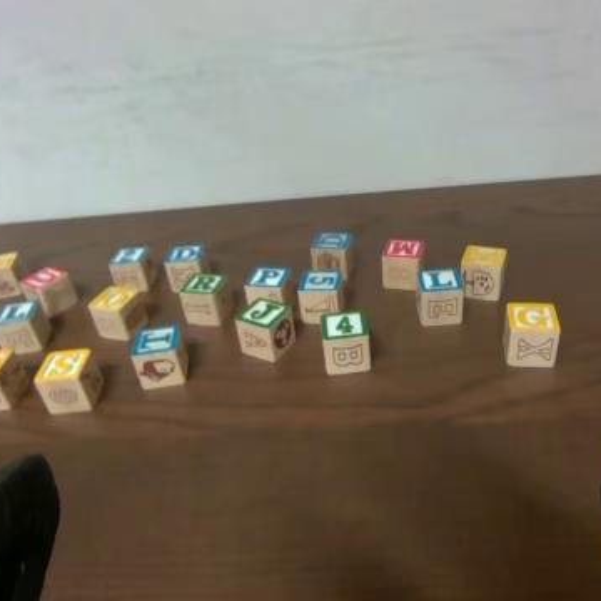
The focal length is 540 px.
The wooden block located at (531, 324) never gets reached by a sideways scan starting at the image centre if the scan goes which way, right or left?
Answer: left
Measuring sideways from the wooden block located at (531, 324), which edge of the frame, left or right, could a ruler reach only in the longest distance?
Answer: left
